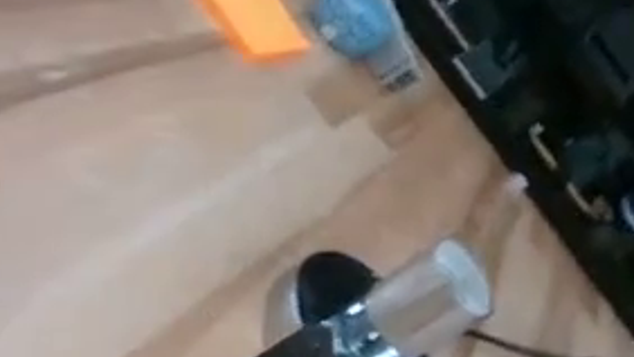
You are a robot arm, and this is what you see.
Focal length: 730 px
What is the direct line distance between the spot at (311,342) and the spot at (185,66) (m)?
0.266 m.
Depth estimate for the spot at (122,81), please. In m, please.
0.308 m.
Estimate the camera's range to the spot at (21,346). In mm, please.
207 mm.
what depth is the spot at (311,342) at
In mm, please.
97 mm.
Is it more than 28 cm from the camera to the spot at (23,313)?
No.
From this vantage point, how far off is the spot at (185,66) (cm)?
34.7 cm.
